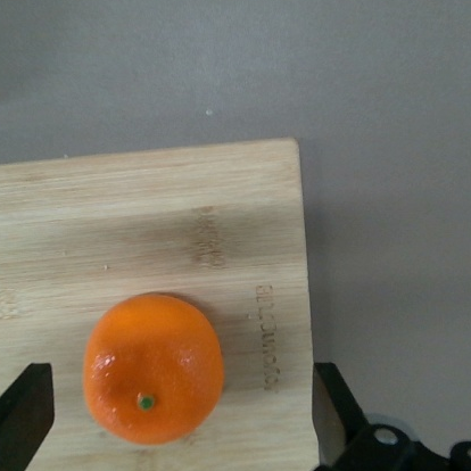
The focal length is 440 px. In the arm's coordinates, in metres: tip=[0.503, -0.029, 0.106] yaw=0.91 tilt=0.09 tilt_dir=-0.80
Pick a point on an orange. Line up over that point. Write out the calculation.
Orange: pixel (154, 361)
Where the gripper would land: (196, 282)
Offset right in the picture: about -0.018 m
Offset up in the picture: about -0.021 m
Picture right, in the arm's axes = (cos(yaw), sin(yaw)) = (cos(0.91), sin(0.91)) = (0.614, 0.790)
Picture up, in the arm's axes = (-sin(yaw), cos(yaw)) = (-0.790, 0.614)
Move = offset right * picture right + offset up * picture up = -0.018 * (0.614, 0.790) + (-0.021) * (-0.790, 0.614) = (0.006, -0.027) m
Goal = tip + move = (0.503, -0.029) + (0.006, -0.027) = (0.509, -0.056) m
Distance to move = sqrt(0.006^2 + (-0.027)^2) = 0.028 m
Lined up before moving (within 0.02 m)? 0.028 >= 0.02, so no
